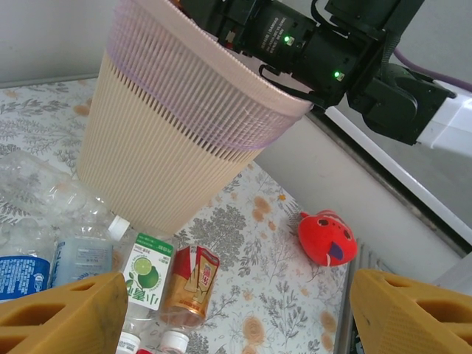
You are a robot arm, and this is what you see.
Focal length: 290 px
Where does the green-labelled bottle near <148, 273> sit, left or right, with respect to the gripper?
left
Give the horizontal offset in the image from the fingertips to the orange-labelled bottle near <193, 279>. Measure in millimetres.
54 left
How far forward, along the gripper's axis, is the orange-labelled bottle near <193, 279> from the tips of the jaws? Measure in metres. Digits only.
0.207
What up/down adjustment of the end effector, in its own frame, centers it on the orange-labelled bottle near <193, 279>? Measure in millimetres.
203 down
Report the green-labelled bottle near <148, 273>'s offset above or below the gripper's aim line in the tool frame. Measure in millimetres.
191 down
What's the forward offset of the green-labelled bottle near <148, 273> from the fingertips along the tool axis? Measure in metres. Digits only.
0.203
